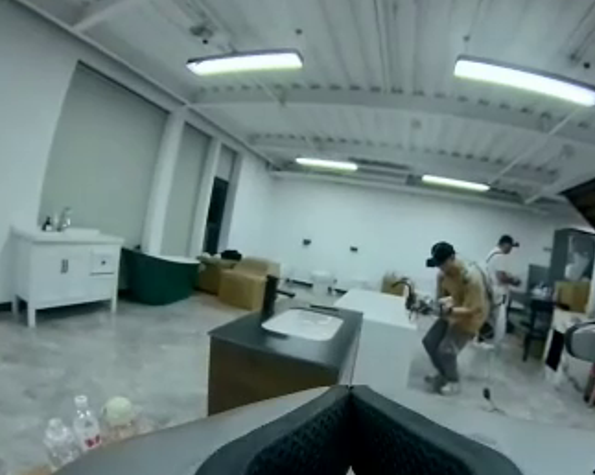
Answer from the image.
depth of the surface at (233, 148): 5.2 m
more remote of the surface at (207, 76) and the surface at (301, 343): the surface at (207, 76)
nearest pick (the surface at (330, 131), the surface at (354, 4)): the surface at (354, 4)
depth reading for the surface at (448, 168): 4.1 m
